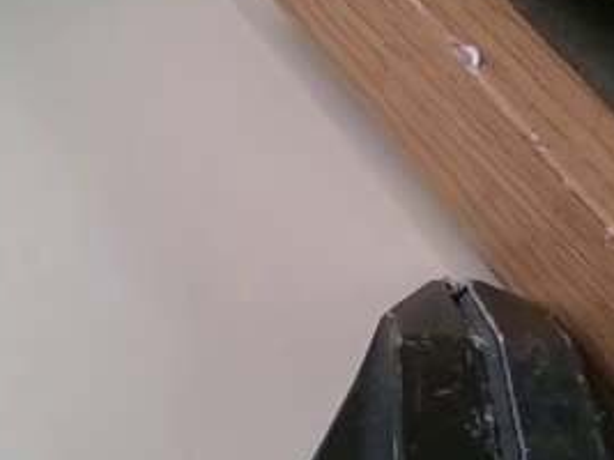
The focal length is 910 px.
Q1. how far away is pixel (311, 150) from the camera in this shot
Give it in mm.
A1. 117 mm.

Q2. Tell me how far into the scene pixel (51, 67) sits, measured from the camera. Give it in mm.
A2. 123 mm.

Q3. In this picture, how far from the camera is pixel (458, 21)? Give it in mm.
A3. 94 mm.

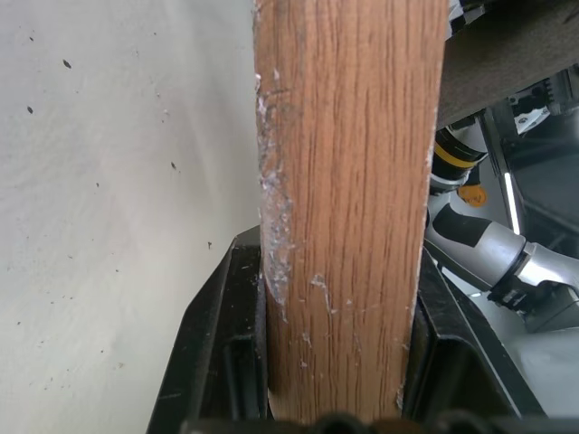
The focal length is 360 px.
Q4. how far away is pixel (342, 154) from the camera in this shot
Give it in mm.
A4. 58 mm.

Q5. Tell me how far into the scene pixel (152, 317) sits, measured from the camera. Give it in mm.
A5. 163 mm.

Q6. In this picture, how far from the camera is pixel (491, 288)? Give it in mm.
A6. 340 mm.

